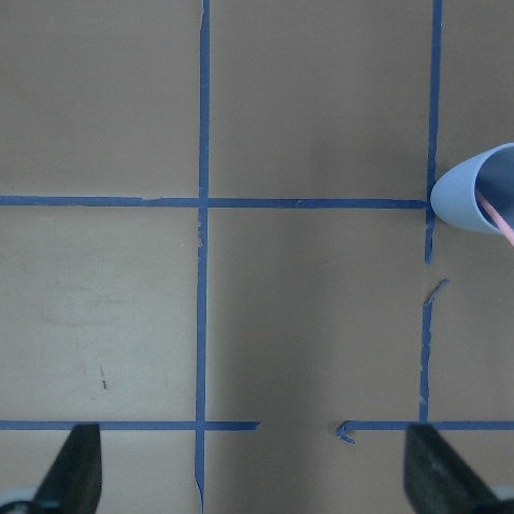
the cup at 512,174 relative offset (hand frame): 269 millimetres to the right, then 102 millimetres up, then 314 millimetres forward
